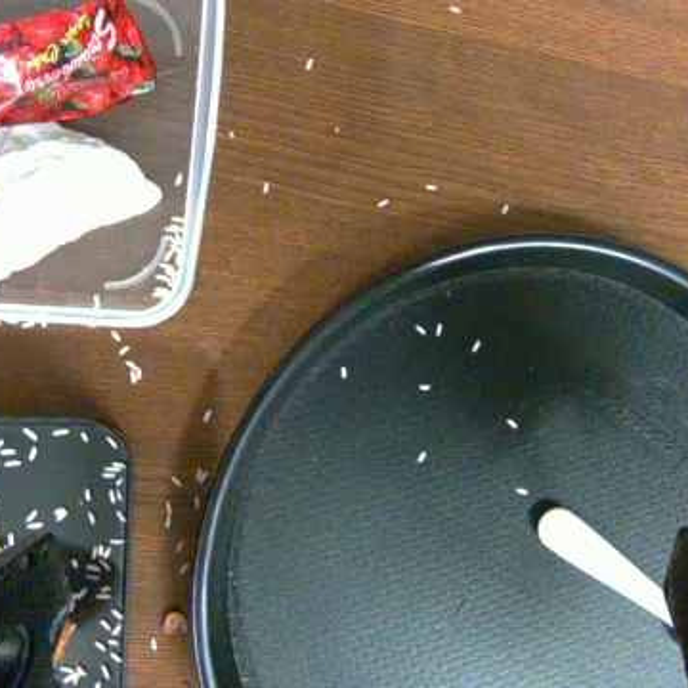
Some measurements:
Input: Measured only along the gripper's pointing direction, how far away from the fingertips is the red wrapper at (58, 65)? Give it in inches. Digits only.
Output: 9.5
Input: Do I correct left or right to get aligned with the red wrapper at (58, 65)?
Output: left
